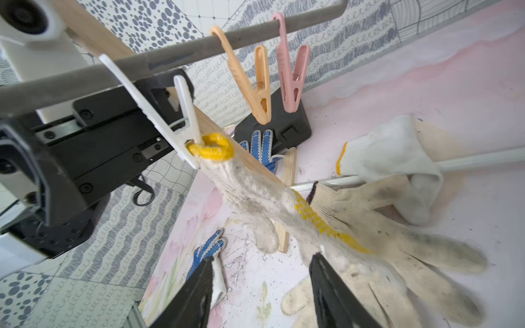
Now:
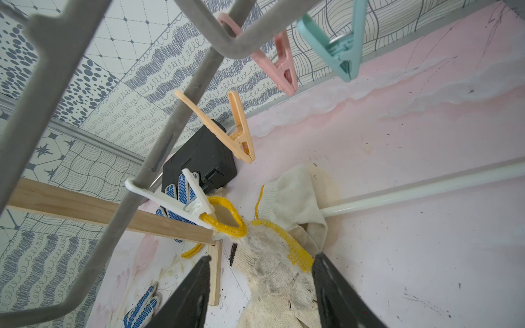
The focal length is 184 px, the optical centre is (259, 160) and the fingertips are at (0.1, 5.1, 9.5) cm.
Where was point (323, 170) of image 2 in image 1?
[433, 124]
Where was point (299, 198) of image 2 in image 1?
[402, 148]
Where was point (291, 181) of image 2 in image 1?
[390, 131]
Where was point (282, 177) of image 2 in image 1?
[376, 129]
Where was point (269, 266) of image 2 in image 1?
[354, 218]
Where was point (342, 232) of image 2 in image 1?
[462, 191]
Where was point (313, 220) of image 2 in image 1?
[423, 170]
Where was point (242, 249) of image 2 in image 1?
[320, 200]
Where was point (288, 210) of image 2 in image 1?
[386, 161]
